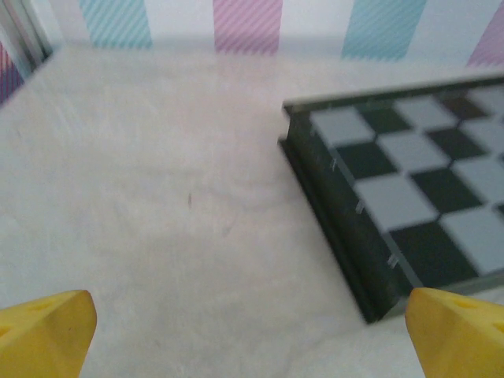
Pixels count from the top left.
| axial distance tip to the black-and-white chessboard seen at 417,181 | 5.1 in |
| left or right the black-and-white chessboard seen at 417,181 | Right |
